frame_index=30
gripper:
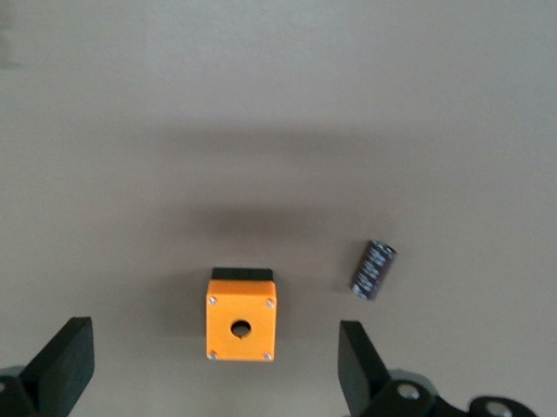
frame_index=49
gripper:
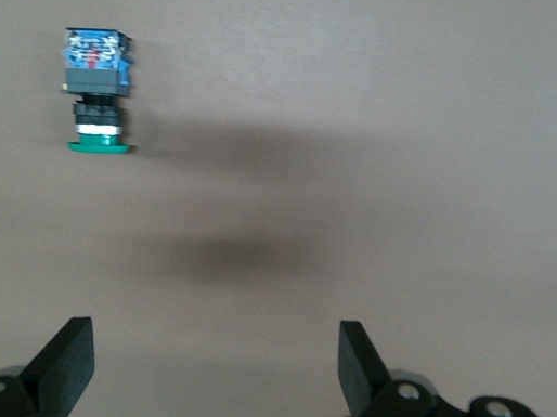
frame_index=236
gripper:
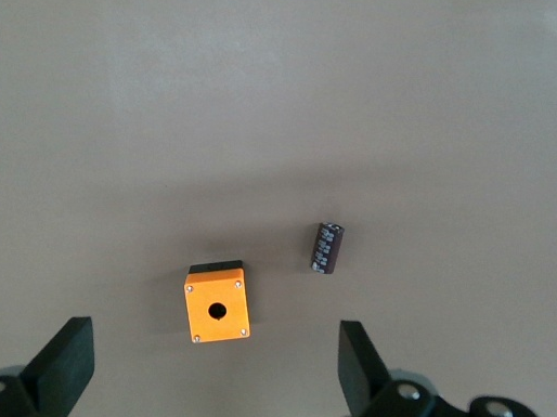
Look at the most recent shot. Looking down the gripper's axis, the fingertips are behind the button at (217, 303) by thirty-four centimetres.
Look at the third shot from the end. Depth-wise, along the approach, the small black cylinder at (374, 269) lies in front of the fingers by twenty-nine centimetres.
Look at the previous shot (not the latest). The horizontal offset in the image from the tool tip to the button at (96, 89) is eight centimetres to the left.
